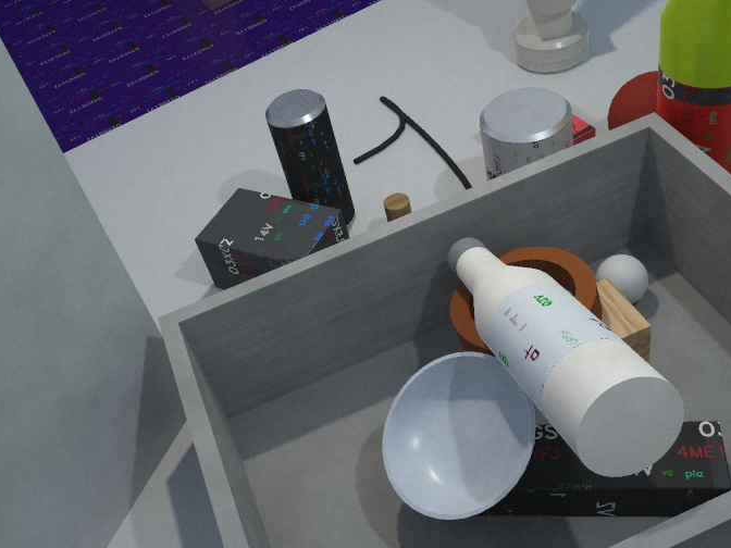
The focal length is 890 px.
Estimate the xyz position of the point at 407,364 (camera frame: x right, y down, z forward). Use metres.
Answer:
(0.033, 0.072, 0.706)

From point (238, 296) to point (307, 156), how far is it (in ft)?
0.61

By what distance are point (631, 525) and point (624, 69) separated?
20.50 inches

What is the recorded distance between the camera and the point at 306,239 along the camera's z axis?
29.26 inches

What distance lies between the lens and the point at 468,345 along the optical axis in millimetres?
624

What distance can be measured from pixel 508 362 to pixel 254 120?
56.4 centimetres

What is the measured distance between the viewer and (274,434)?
683mm

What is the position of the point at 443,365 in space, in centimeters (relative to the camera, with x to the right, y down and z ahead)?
(5.2, 6.2, 59.9)

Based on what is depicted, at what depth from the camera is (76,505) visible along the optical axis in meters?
0.61

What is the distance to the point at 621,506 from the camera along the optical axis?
1.881 feet

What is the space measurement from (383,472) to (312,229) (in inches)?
8.60

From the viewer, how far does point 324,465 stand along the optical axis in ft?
2.15

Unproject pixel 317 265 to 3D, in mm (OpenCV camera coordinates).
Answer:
(-35, -6, 635)

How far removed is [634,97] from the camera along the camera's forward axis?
775 millimetres

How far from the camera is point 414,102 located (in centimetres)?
96.0

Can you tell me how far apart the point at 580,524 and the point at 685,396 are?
127 mm

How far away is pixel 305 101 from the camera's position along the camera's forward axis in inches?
29.90
